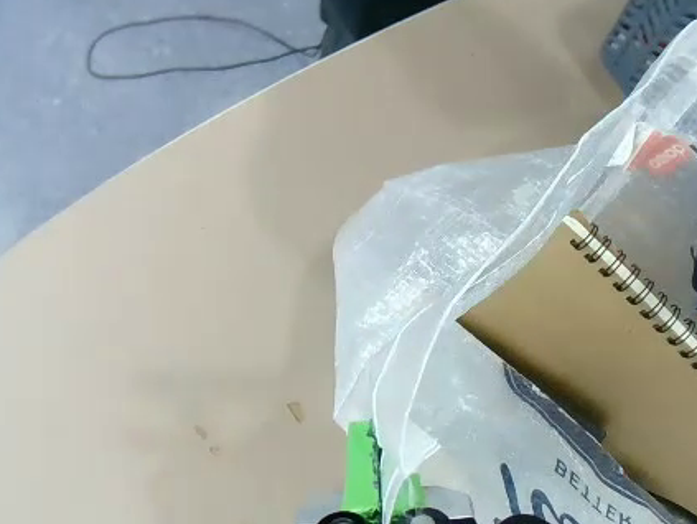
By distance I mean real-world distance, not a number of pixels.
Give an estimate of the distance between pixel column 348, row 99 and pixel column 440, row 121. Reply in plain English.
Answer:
Estimated: 0.06 metres.
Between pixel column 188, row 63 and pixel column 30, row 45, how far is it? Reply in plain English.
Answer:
The distance is about 0.50 metres.
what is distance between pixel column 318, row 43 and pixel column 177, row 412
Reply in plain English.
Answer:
1.22 metres or so.
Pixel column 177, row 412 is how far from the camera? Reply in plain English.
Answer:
Depth: 0.35 metres.
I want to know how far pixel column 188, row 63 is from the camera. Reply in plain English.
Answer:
1.39 metres, roughly.
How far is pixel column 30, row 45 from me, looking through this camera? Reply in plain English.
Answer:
1.42 metres.
